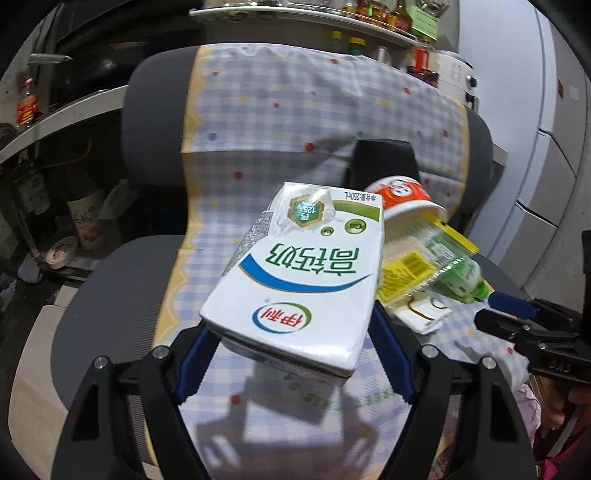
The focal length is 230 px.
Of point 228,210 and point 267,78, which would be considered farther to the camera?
point 228,210

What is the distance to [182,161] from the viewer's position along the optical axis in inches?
12.92

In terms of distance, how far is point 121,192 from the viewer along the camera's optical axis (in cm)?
64.3

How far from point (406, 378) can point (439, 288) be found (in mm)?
334

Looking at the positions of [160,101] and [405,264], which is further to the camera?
[160,101]

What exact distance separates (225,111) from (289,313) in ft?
1.157

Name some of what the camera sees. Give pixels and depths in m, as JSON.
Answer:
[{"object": "milk carton", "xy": [299, 280], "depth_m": 0.095}, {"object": "grey chair", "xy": [155, 122], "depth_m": 0.288}]

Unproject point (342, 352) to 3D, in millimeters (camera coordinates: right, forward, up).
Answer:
(16, 69, -34)

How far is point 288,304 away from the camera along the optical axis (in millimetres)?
85

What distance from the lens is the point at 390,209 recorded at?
9.76 inches

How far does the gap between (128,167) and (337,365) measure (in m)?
0.441

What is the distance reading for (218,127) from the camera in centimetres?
31.6

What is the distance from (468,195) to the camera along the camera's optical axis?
41.7cm

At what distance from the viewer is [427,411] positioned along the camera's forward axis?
0.138ft

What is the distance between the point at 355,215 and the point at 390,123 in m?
0.317

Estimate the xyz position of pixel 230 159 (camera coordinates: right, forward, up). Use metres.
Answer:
(-0.105, 0.343, 0.147)

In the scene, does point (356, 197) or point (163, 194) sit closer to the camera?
point (356, 197)

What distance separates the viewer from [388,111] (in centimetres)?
32.1
